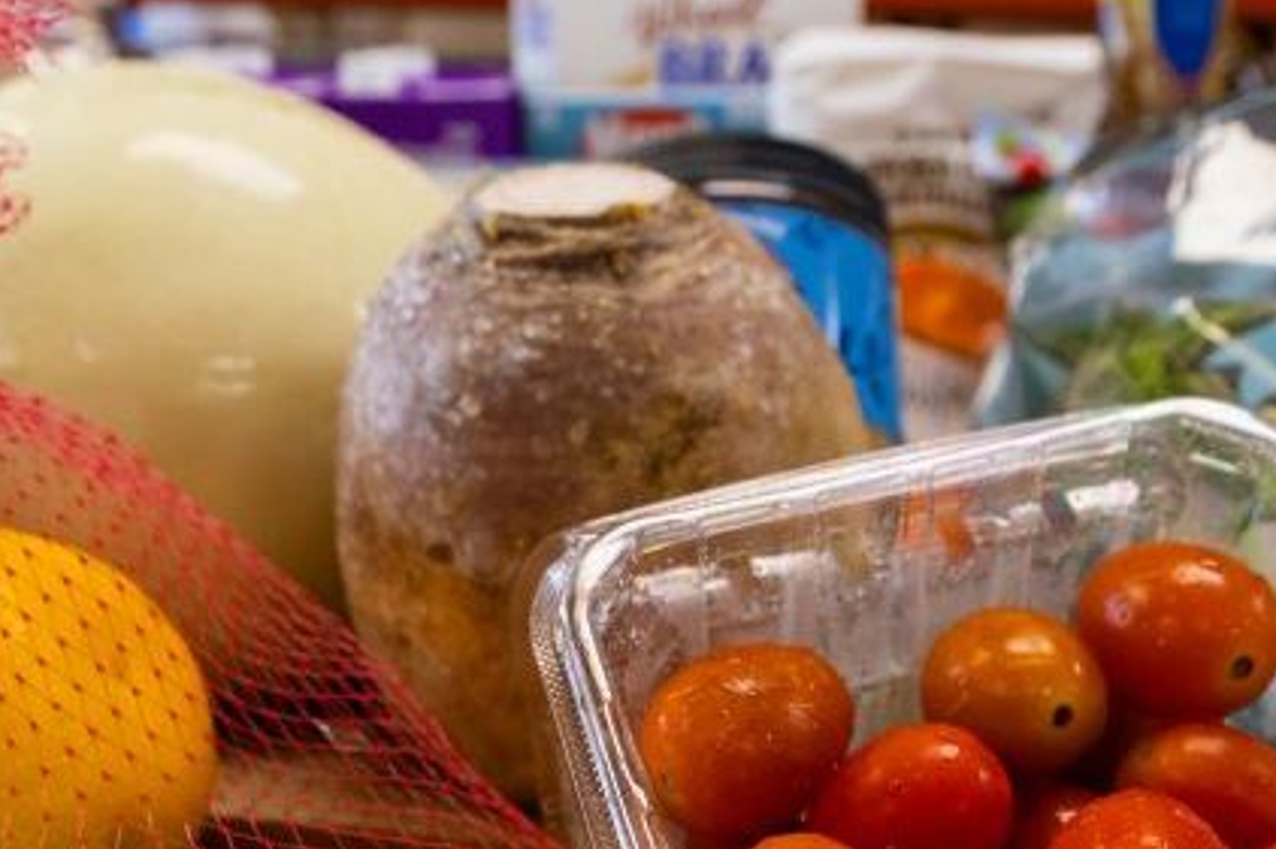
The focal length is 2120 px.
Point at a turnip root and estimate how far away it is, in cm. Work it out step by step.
Position in the image: (560, 412)
Edges: (385, 660), (712, 209)
Span in pixels = sqrt((712 - 385)^2 + (660 - 209)^2) = 557 px
Actual span: about 9.3 cm
Depth = focal length * actual span / span in pixels = 2120 * 9.3 / 557 = 35.4 cm
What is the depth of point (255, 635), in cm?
34.9
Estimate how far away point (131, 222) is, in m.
0.397
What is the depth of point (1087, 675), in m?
0.295
